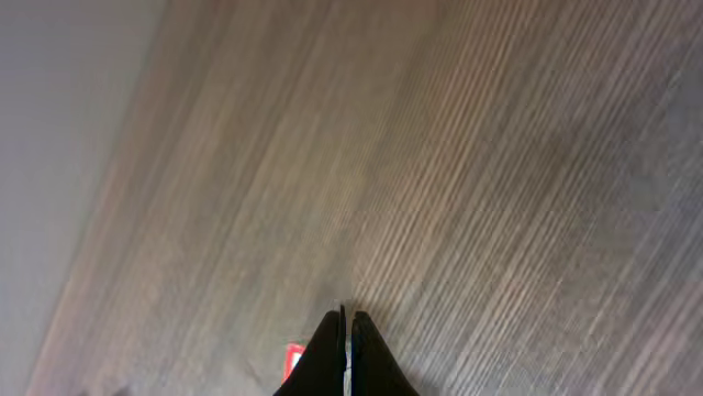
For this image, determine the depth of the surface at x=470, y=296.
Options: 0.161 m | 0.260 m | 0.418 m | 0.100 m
0.161 m
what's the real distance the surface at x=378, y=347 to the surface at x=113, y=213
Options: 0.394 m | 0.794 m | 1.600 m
0.394 m
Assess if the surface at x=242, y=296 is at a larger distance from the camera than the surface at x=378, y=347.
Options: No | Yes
Yes
